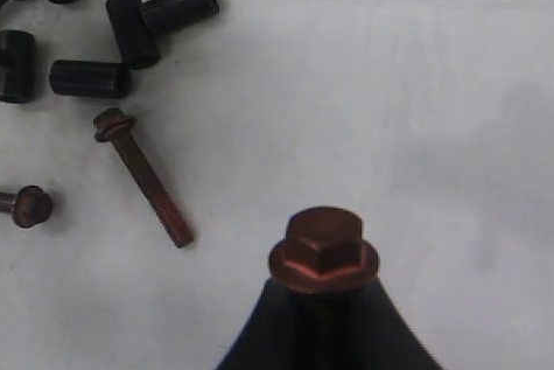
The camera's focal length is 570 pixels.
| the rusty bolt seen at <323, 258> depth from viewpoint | 90 millimetres |
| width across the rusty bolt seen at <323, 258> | 17 millimetres |
